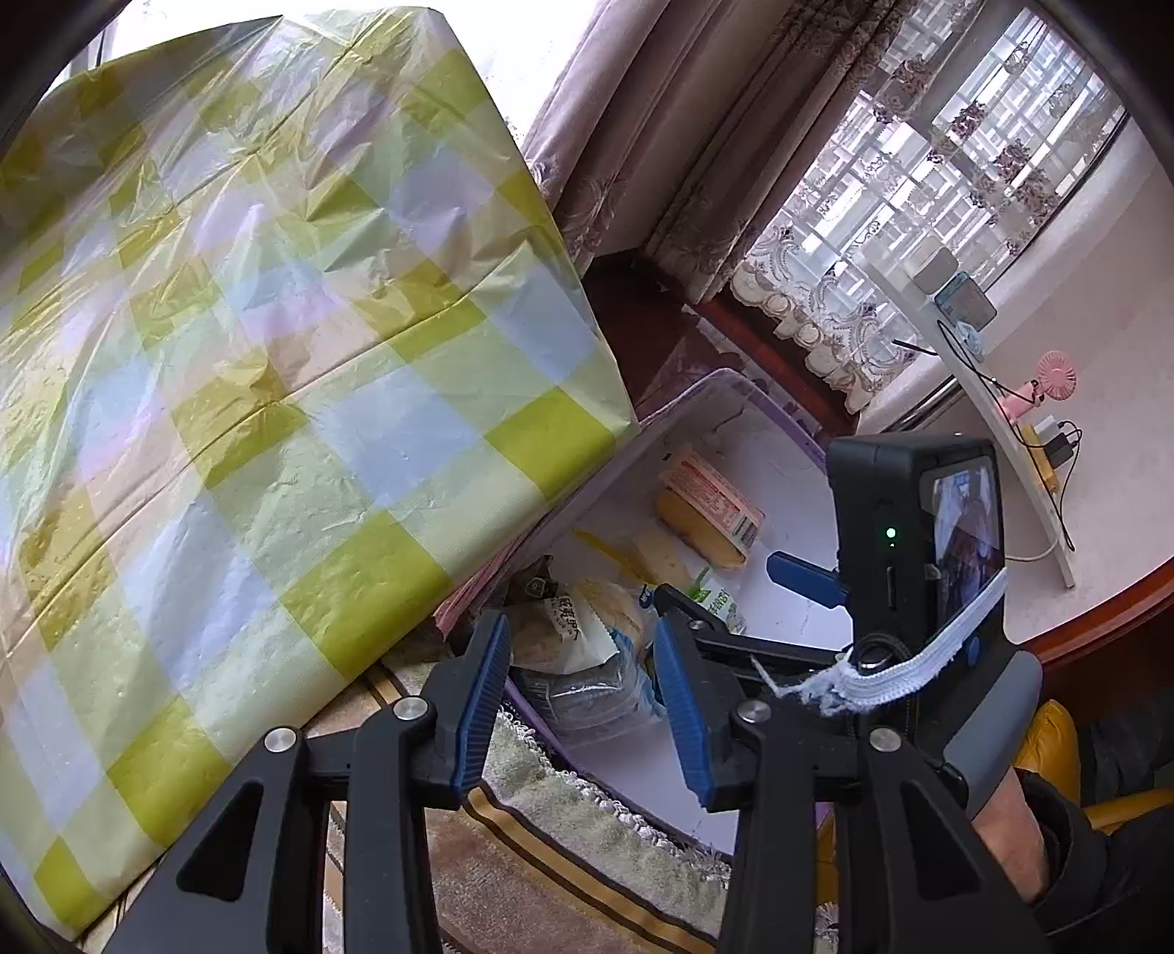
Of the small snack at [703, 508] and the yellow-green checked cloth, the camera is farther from the small snack.
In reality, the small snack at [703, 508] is 6.4 cm wide.
